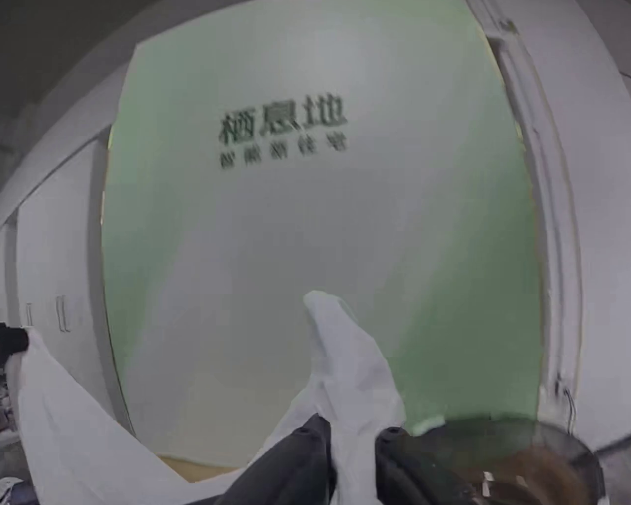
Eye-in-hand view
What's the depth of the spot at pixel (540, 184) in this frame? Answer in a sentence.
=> The z-distance from the camera to the spot at pixel (540, 184) is 95.2 cm.
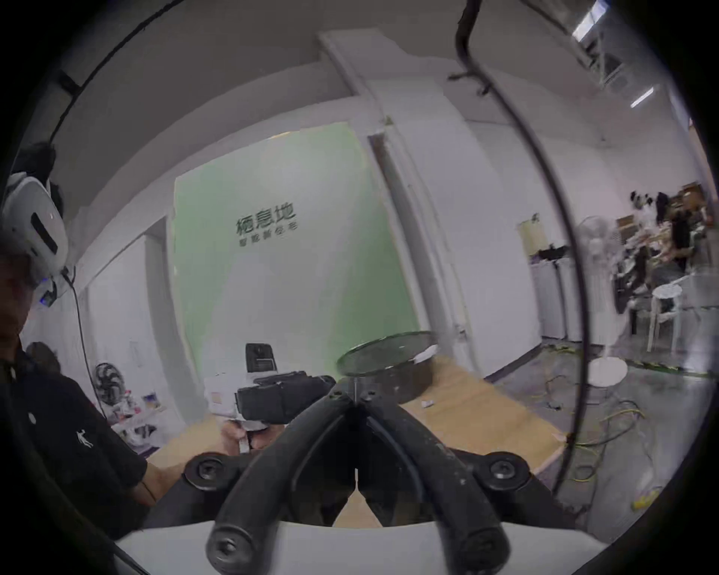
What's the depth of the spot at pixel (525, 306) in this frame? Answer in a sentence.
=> The z-distance from the camera to the spot at pixel (525, 306) is 155.1 cm.
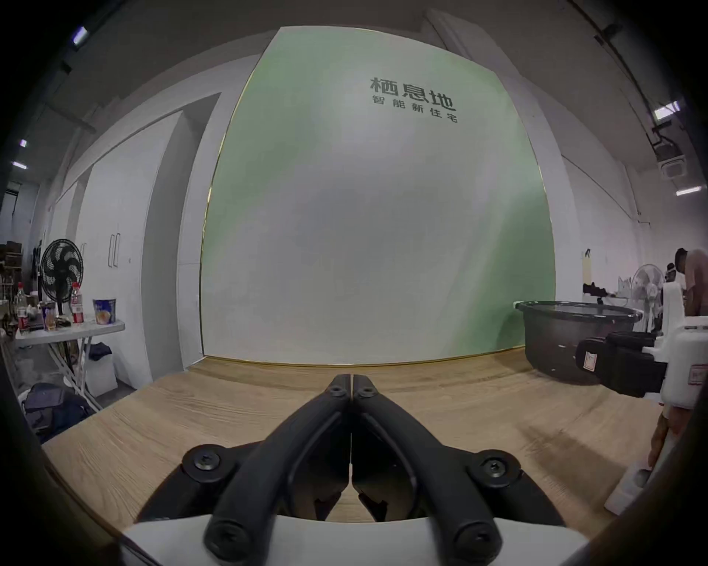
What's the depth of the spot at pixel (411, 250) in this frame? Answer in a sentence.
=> The z-distance from the camera to the spot at pixel (411, 250) is 48.7 cm.
